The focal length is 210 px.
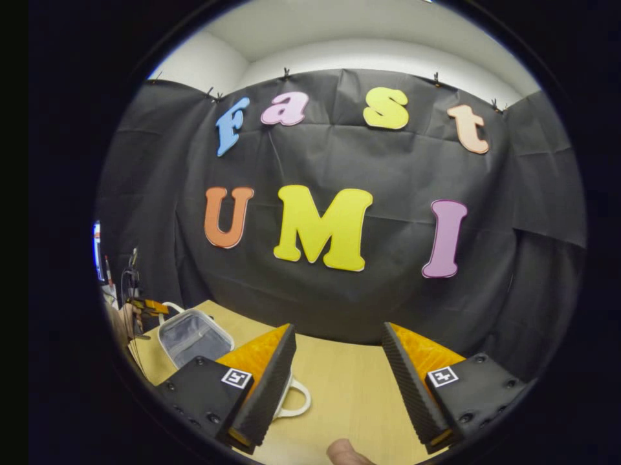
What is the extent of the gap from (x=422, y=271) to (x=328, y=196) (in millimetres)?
454

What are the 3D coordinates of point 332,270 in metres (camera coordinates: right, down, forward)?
(0.074, 0.150, 0.698)

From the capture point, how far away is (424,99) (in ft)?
2.084

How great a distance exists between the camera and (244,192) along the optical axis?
0.845m

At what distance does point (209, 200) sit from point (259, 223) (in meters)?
0.349

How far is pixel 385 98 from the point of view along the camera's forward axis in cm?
67.2

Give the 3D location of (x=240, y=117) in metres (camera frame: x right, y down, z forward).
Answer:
(-0.412, -0.706, 0.899)

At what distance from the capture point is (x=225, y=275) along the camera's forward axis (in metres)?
0.890

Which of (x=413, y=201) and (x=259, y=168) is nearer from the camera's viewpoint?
(x=413, y=201)

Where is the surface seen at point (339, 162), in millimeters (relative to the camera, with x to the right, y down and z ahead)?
(100, -291, 698)

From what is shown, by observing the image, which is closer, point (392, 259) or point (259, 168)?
point (392, 259)

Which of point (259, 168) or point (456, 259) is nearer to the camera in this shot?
point (456, 259)

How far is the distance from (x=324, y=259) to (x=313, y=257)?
40 mm

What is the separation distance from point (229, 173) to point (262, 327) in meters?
0.812

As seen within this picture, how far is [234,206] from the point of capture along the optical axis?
0.866m

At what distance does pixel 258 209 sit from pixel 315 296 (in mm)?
453

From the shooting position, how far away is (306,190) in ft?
2.385

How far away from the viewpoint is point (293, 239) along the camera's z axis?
73.9 cm

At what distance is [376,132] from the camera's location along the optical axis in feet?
2.223

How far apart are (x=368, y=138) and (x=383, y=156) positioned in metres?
0.105

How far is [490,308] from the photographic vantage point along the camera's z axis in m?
0.579
